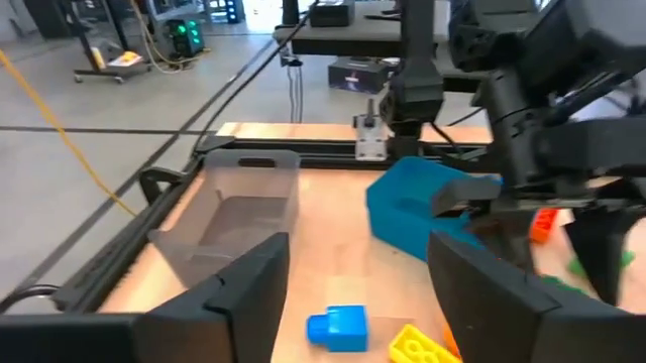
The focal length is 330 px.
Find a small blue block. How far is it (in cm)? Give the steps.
Location: (337, 328)
Edge pixels: (307, 328), (367, 328)
Size in the image = 367 - 307 = 60 px
True size ≈ 5.7 cm
Distance = focal length * true size / size in the image = 330 * 5.7 / 60 = 31.4 cm
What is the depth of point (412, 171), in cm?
48.3
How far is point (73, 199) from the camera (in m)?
1.98
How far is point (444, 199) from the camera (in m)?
0.25
